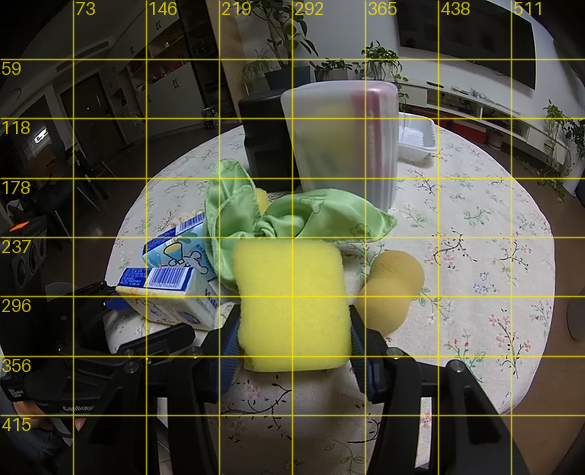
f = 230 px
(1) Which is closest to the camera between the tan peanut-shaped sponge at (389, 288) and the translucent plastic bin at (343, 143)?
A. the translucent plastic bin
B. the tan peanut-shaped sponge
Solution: B
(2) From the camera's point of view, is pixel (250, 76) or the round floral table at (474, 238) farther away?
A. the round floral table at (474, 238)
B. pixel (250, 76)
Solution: B
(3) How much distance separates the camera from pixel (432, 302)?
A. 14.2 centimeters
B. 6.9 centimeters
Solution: A
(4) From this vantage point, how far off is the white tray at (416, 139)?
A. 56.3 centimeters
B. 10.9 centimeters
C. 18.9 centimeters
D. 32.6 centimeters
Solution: D
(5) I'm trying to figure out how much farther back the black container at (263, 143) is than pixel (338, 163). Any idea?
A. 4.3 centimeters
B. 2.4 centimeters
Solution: A
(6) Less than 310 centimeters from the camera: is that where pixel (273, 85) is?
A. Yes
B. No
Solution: A
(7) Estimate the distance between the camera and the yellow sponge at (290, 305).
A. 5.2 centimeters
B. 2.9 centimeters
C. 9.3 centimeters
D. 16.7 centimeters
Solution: C
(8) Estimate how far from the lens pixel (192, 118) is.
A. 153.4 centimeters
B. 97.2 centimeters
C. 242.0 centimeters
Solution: C
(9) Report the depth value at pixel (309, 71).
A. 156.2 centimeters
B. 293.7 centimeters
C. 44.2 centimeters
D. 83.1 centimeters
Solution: A
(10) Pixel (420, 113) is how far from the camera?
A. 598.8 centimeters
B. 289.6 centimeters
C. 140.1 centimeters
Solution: C
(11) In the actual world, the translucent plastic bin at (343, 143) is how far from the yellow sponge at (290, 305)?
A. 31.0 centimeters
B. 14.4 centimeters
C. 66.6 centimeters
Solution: B
